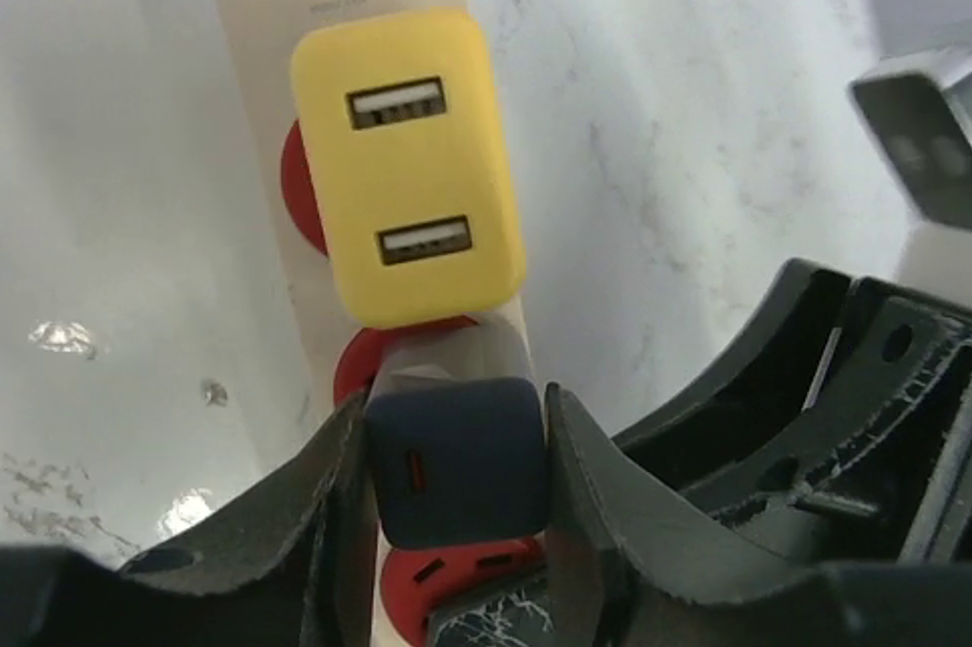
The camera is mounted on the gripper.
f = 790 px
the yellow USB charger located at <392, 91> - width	2.8 cm
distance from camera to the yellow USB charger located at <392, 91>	11.2 cm
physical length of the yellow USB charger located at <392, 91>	4.5 cm
